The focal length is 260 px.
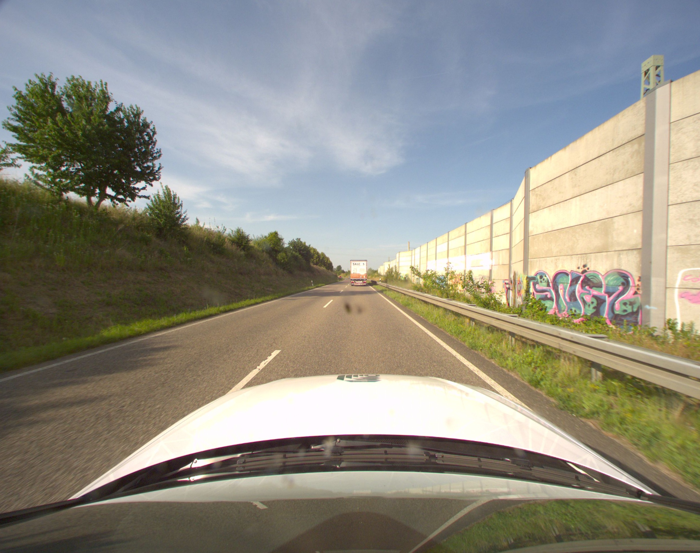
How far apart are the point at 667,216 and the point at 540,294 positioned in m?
4.98

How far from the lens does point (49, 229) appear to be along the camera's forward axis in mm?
11446

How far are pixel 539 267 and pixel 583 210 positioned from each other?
2.84m

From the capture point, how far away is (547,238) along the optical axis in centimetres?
1050

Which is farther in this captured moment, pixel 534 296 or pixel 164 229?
pixel 164 229

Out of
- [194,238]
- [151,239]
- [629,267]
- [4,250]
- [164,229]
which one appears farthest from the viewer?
[194,238]

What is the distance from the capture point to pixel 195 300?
14319 mm

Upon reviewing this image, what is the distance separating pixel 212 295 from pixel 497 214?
65.3 feet

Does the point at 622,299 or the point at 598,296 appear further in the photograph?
the point at 598,296

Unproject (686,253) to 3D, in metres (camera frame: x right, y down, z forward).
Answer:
(7.83, -0.51, 6.18)

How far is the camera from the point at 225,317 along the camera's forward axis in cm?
1006

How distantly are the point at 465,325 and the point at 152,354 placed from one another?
7.74 meters

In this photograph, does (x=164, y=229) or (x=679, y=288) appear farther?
(x=164, y=229)

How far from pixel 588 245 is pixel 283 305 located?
13.0m

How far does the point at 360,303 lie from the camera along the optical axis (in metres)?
14.8

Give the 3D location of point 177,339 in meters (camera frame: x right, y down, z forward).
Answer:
(-4.36, 1.57, 6.43)

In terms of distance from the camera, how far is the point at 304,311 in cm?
1161

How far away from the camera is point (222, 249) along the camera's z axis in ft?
82.3

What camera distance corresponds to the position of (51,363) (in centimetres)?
467

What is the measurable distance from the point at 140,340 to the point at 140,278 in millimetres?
8435

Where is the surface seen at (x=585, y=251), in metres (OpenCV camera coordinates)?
(7.67, -0.76, 8.70)

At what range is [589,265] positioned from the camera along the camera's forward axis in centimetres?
850

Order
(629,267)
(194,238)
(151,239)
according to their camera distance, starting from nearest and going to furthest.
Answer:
(629,267) < (151,239) < (194,238)
